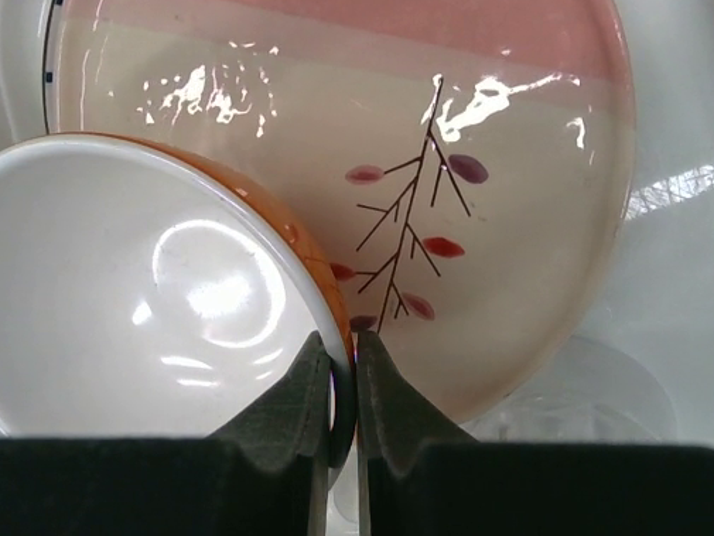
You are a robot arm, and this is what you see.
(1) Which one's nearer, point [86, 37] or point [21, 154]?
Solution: point [21, 154]
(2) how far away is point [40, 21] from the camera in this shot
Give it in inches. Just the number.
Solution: 8.9
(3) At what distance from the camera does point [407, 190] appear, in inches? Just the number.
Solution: 7.0
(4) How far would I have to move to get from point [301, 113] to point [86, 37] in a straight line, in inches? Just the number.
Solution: 3.6
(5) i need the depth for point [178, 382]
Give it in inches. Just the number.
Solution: 7.0
